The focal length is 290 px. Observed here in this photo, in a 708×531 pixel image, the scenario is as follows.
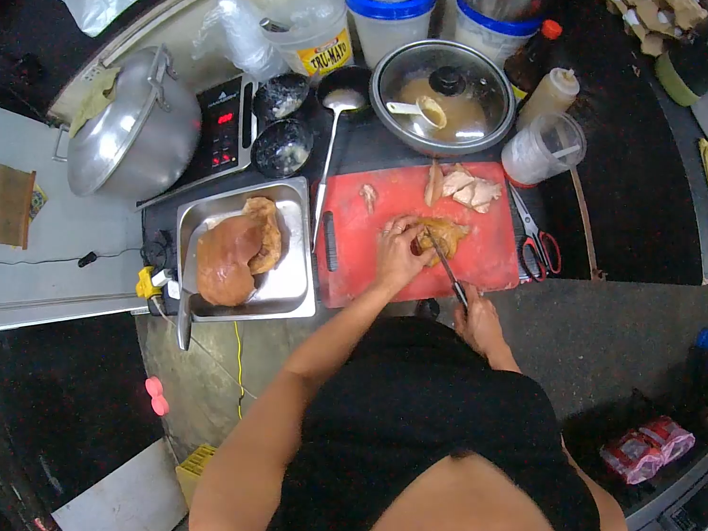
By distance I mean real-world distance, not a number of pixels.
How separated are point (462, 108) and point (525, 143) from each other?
23.9 centimetres

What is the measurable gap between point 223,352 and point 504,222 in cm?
146.4

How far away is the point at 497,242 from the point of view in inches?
20.40

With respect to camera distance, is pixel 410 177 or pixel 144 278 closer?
pixel 410 177

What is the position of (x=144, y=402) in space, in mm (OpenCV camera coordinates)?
(-1541, 946, 1519)

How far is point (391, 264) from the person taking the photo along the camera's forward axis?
1.497 feet

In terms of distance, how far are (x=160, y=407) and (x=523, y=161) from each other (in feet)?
7.454

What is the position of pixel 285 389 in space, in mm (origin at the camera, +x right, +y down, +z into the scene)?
(-79, 139, 305)

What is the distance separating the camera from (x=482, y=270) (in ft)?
1.712

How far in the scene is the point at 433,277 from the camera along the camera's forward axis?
53.4cm

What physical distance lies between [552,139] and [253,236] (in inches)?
24.42

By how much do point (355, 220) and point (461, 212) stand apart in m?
0.207

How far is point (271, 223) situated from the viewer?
57.1 cm

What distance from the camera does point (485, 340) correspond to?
39.5cm

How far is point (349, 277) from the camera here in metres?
0.563

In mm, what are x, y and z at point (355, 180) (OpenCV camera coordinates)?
(2, -170, 568)

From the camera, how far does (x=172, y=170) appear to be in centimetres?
53.9

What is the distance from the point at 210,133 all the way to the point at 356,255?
0.448 metres

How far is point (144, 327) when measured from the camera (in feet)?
5.073
